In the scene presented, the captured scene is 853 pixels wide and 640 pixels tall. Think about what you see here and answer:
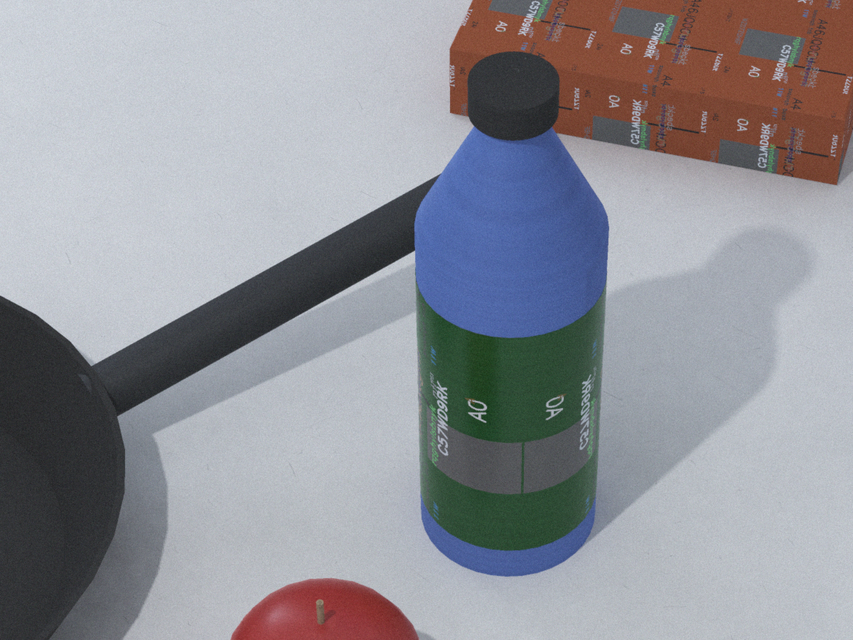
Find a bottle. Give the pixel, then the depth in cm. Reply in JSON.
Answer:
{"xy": [510, 332], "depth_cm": 87.7}

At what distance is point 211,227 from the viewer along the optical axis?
1107 mm

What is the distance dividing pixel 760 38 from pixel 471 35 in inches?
4.99

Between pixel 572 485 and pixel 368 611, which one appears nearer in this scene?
pixel 368 611

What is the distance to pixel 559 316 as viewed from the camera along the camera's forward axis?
0.877 m

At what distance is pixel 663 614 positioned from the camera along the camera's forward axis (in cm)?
95.4

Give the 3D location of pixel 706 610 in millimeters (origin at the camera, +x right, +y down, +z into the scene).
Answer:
(103, 107, 955)

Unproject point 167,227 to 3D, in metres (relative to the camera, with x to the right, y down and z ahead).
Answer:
(-0.111, -0.039, 1.107)

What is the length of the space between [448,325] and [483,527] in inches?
3.89

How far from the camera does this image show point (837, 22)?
114.1 centimetres

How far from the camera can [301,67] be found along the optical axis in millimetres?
1183

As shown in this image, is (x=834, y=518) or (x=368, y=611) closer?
(x=368, y=611)

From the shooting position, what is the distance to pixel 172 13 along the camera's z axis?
121.3 cm

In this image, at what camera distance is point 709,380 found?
40.90 inches

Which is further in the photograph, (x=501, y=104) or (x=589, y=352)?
(x=589, y=352)

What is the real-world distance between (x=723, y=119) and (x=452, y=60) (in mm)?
122

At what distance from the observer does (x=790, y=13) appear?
1145 millimetres

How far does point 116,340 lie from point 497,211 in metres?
0.257
